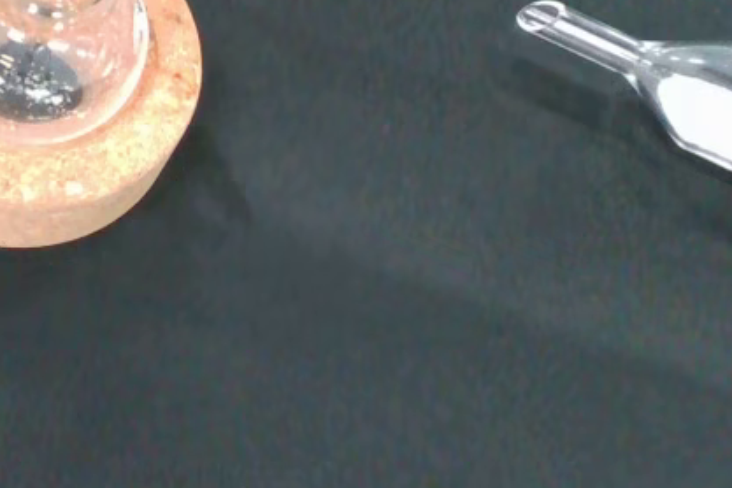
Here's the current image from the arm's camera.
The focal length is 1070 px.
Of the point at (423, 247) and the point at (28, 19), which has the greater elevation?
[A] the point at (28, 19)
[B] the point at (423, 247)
[A]
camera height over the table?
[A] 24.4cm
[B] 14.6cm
[A]
